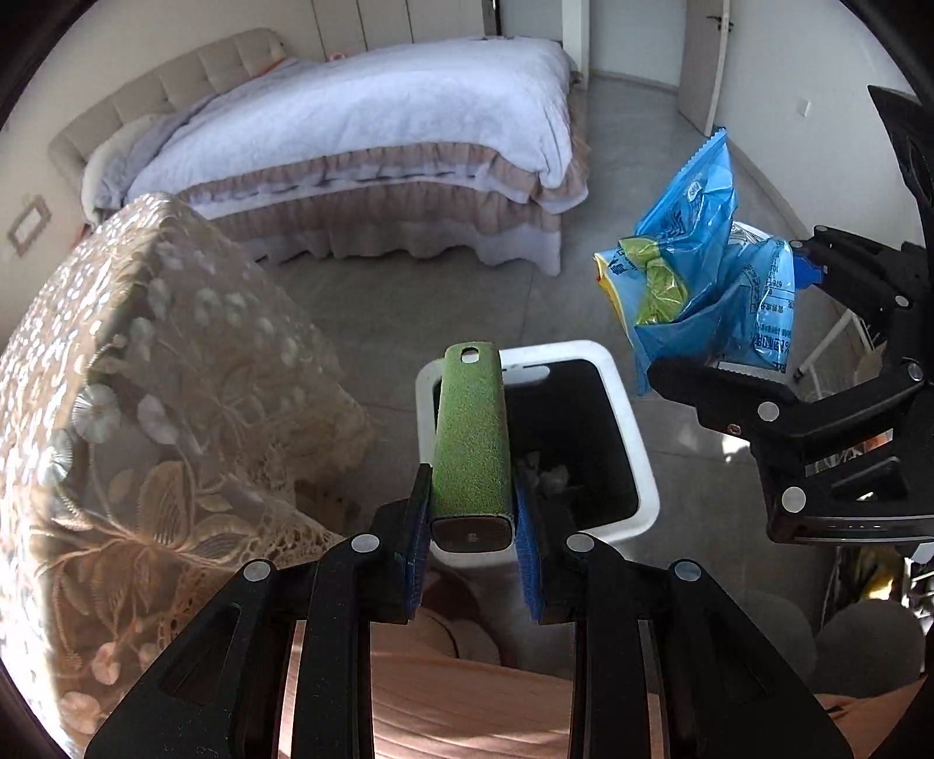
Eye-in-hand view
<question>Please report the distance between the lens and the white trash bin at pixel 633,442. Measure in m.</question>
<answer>Estimated at 0.303 m.</answer>
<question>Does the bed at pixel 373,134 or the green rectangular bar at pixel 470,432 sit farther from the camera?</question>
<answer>I think the bed.</answer>
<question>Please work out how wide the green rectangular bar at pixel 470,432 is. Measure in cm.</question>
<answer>Around 2.3 cm, I'd say.</answer>
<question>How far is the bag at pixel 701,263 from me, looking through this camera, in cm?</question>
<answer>9.5 cm from the camera.</answer>
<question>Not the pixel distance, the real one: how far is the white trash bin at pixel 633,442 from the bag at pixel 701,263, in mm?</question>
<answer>Close to 239 mm.</answer>
